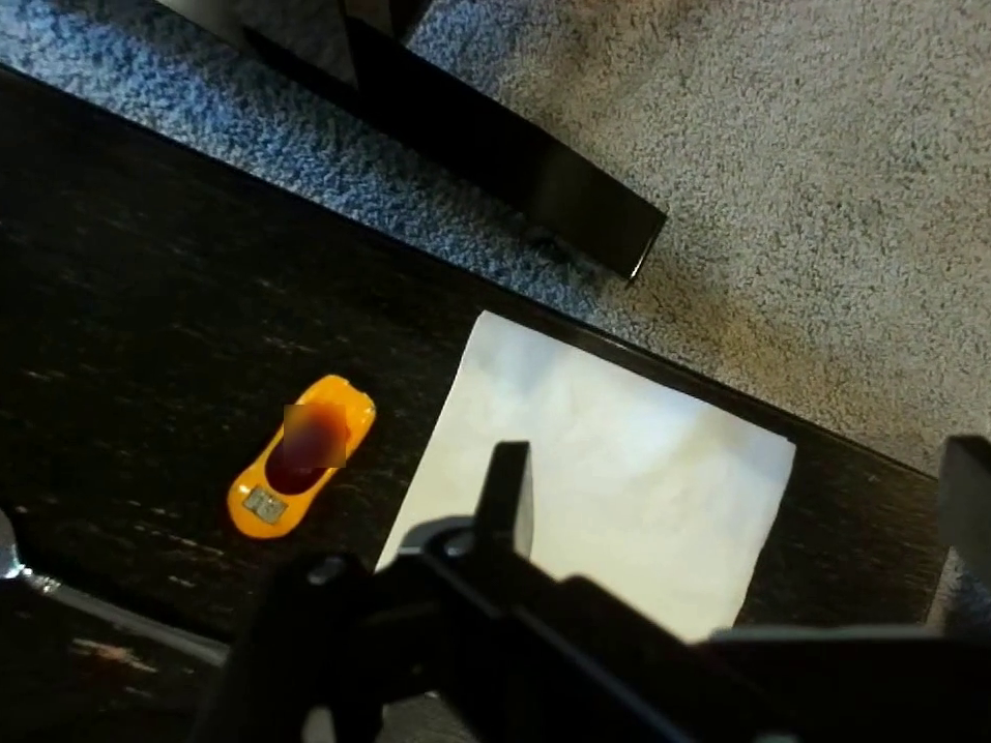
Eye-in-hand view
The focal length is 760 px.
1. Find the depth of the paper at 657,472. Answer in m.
0.356 m
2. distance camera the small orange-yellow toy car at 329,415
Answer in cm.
31.8 cm
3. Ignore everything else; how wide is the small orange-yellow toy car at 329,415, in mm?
28 mm
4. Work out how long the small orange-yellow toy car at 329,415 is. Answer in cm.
7.5 cm
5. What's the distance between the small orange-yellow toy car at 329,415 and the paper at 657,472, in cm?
14.8 cm
